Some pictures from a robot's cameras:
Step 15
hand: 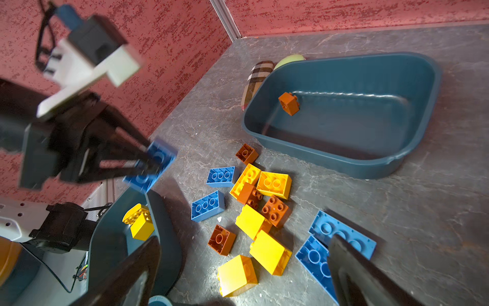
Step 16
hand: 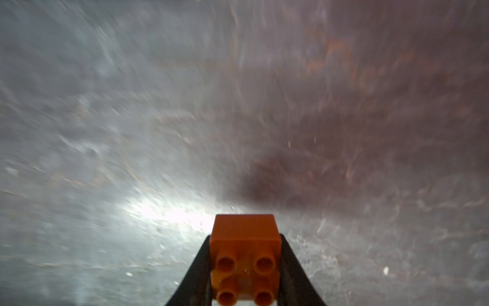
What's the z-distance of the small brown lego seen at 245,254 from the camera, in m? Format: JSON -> {"answer_m": 0.073}
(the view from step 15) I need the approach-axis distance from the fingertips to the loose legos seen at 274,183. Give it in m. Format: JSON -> {"answer_m": 0.158}
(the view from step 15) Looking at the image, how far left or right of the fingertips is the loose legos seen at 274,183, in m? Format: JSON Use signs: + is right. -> {"right_m": 0.055}
